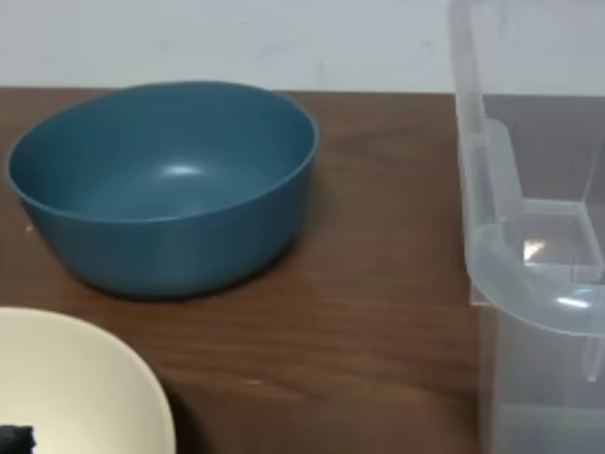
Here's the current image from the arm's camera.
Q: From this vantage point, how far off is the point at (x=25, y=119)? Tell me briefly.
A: Roughly 23.1 inches.
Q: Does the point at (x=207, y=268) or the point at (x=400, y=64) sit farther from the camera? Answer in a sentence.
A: It would be the point at (x=400, y=64).
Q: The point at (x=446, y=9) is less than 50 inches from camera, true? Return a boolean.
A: true
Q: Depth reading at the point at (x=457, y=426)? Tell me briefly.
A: Approximately 12.1 inches.
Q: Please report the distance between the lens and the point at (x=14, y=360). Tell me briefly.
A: Roughly 11.3 inches from the viewpoint.
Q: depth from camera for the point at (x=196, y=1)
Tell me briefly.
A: About 23.0 inches.
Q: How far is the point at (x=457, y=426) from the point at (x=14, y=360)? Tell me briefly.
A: About 7.2 inches, straight-line.
